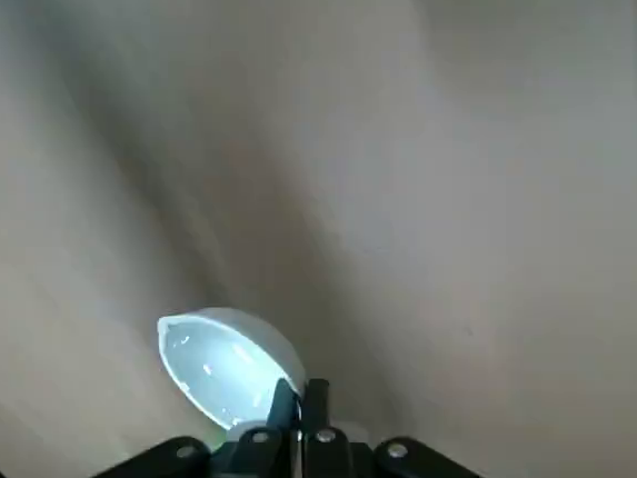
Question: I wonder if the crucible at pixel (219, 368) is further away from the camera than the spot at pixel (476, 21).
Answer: No

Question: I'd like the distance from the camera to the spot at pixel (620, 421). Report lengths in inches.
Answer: 13.8

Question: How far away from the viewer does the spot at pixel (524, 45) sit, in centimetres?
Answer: 23.2

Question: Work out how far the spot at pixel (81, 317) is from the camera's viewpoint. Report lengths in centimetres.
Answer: 52.8

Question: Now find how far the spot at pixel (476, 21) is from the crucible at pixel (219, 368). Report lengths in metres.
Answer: 0.220

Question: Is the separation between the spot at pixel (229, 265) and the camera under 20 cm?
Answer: No

